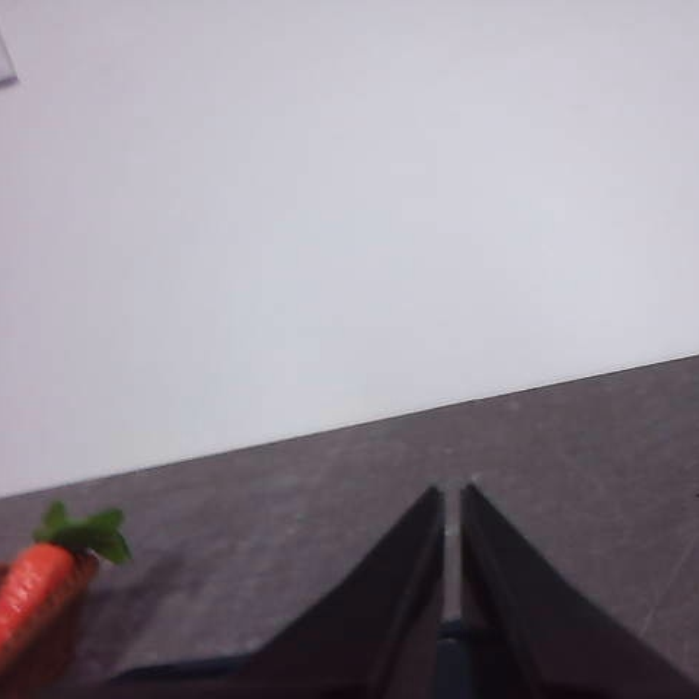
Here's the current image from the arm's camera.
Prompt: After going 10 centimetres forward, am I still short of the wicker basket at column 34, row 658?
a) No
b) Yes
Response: b)

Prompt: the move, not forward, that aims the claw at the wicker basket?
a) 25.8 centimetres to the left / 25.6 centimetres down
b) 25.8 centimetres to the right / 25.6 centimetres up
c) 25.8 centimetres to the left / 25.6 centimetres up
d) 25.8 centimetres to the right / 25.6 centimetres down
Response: a)

